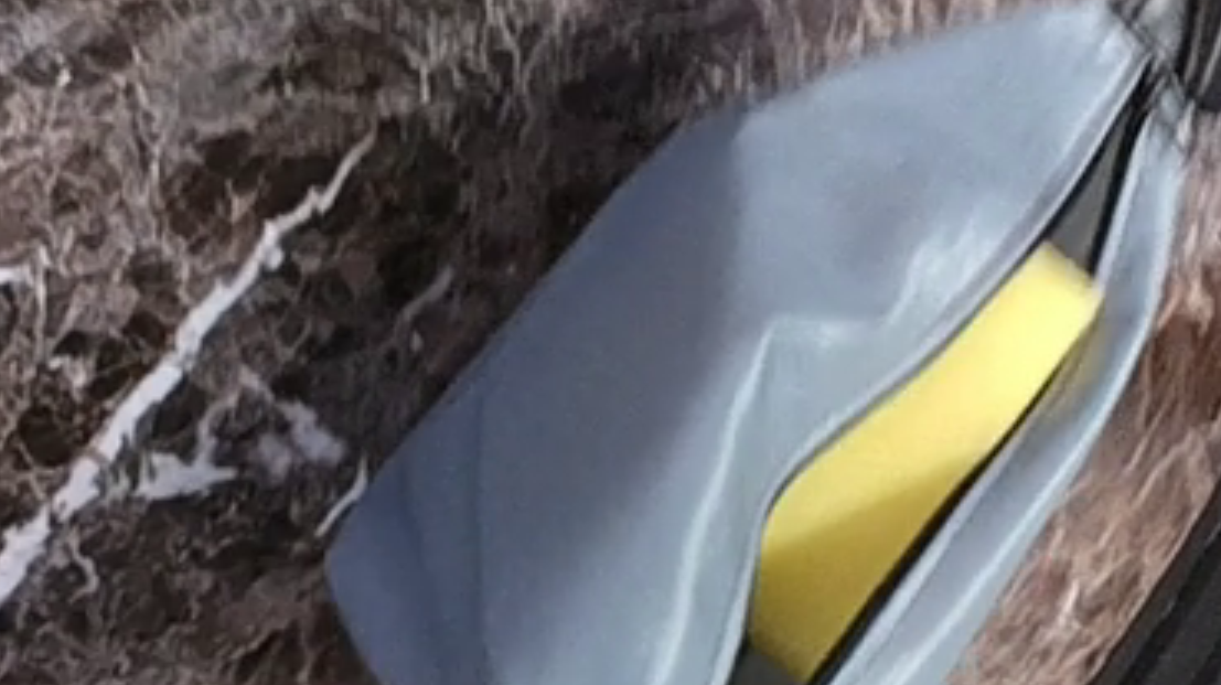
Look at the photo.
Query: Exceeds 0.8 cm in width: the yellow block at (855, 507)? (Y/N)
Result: Y
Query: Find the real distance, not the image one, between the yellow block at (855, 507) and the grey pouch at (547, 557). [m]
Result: Approximately 0.050 m
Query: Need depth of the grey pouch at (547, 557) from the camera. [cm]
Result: Approximately 15.8 cm
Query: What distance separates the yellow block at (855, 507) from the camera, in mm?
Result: Approximately 173 mm
